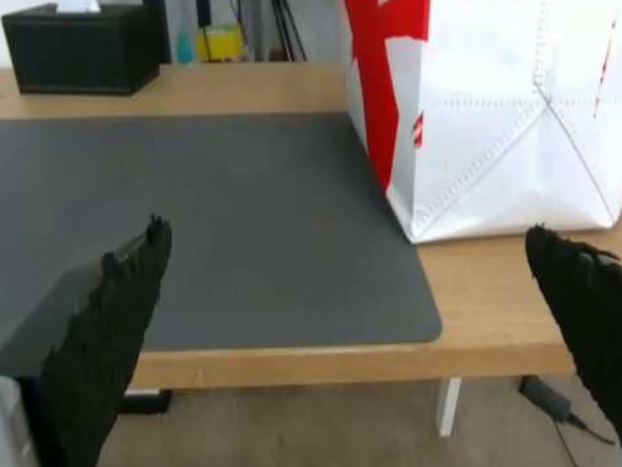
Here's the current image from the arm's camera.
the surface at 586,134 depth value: 14 in
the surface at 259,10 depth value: 111 in
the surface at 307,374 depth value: 12 in
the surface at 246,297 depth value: 14 in
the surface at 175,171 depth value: 20 in
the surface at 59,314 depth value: 3 in
